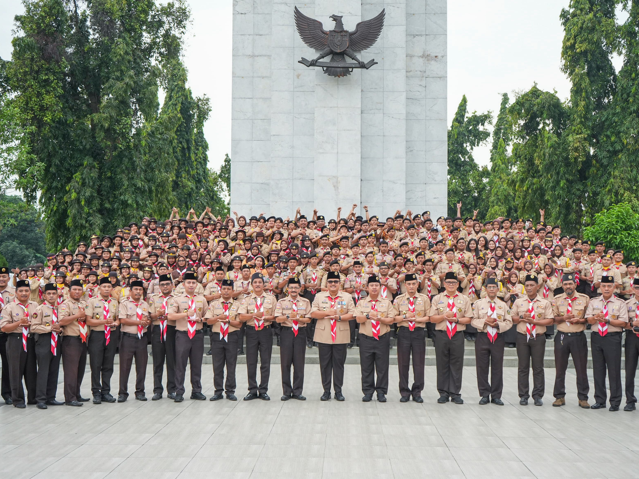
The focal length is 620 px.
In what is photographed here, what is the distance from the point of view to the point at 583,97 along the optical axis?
2648cm

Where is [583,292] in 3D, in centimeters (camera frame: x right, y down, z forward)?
(592, 118, 1378)

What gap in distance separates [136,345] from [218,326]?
132 centimetres

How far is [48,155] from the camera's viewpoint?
24.5 metres

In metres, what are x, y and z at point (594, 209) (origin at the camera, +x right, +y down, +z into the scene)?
(12.18, -1.31, 27.24)

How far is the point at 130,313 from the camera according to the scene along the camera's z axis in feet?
32.7

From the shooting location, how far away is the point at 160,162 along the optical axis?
26.2 metres

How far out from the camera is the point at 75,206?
79.0 ft

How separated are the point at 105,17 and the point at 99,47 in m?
1.22

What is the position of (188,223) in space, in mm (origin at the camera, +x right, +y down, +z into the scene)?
(-3528, -423, 16841)

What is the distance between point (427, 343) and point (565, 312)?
4484 mm

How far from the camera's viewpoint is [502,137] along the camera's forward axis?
44211mm

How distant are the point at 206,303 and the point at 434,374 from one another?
15.8ft

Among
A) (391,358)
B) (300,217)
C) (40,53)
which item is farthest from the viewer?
(40,53)

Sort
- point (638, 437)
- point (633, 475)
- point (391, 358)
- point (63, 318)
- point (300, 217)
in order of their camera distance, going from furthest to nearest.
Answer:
point (300, 217) → point (391, 358) → point (63, 318) → point (638, 437) → point (633, 475)

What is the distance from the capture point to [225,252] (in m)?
14.6

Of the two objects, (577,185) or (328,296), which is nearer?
(328,296)

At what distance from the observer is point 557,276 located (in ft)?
43.9

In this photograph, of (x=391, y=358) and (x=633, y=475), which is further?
(x=391, y=358)

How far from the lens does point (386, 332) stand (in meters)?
10.0

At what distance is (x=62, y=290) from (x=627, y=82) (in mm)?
24605

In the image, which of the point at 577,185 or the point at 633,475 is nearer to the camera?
the point at 633,475

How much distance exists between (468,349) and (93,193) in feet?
54.9
